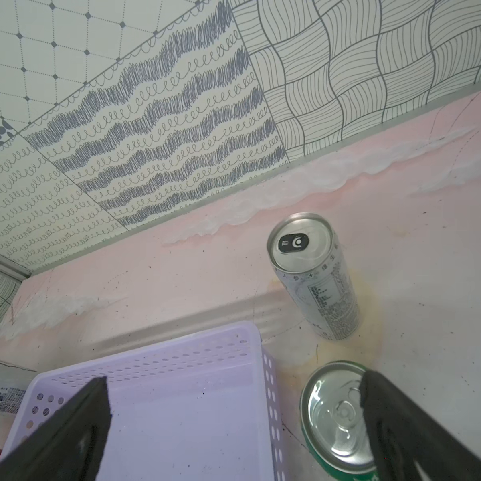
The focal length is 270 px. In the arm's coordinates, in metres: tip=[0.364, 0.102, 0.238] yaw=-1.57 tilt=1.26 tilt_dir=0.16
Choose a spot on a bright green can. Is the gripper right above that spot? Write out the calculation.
Bright green can: at (334, 428)
Spot straight below the gripper: (314, 440)
Offset right in the picture ≈ 0.013 m
Offset up in the picture ≈ 0.005 m
Picture right, in the arm's axes = (cos(yaw), sin(yaw)) = (cos(-1.57), sin(-1.57)) = (0.001, -1.000)
Picture up, in the arm's axes = (-sin(yaw), cos(yaw)) = (1.000, 0.001)
Move = offset right × picture right + offset up × picture up = 0.013 × (0.001, -1.000) + 0.005 × (1.000, 0.001) = (0.005, -0.013) m
Target = tip + move = (0.364, 0.102) + (0.005, -0.013) = (0.369, 0.089) m
Distance to move = √(0.005² + (-0.013)²) = 0.014 m
Lined up (within 0.02 m)? 0.014 < 0.02, so yes
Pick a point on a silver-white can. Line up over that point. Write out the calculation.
Silver-white can: at (304, 247)
Spot straight below the gripper: (314, 440)
Offset right in the picture ≈ 0.023 m (measured in the arm's xy plane; from this camera angle, the point appears left of the landing spot)
Offset up in the picture ≈ 0.109 m
Picture right, in the arm's axes = (cos(yaw), sin(yaw)) = (cos(-1.57), sin(-1.57)) = (0.001, -1.000)
Picture up, in the arm's axes = (-sin(yaw), cos(yaw)) = (1.000, 0.001)
Move = offset right × picture right + offset up × picture up = 0.023 × (0.001, -1.000) + 0.109 × (1.000, 0.001) = (0.109, -0.023) m
Target = tip + move = (0.364, 0.102) + (0.109, -0.023) = (0.473, 0.079) m
Distance to move = √(0.109² + (-0.023)²) = 0.111 m
Already lined up (within 0.02 m)? 0.111 ≥ 0.02, so no
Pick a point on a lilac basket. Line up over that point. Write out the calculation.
Lilac basket: at (192, 388)
Spot straight below the gripper: (314, 440)
Offset right in the picture ≈ -0.169 m
Offset up in the picture ≈ 0.074 m
Picture right, in the arm's axes = (cos(yaw), sin(yaw)) = (cos(-1.57), sin(-1.57)) = (0.001, -1.000)
Picture up, in the arm's axes = (-sin(yaw), cos(yaw)) = (1.000, 0.001)
Move = offset right × picture right + offset up × picture up = -0.169 × (0.001, -1.000) + 0.074 × (1.000, 0.001) = (0.074, 0.169) m
Target = tip + move = (0.364, 0.102) + (0.074, 0.169) = (0.438, 0.271) m
Distance to move = √(0.074² + 0.169²) = 0.184 m
Already lined up (within 0.02 m)? 0.184 ≥ 0.02, so no
